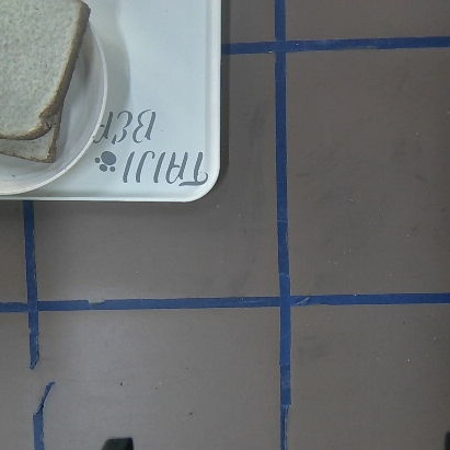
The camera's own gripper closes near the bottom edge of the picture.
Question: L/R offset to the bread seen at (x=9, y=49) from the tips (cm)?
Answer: left 21.8

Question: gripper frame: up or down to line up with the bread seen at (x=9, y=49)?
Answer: up

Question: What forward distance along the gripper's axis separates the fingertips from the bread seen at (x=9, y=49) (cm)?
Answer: 29.9

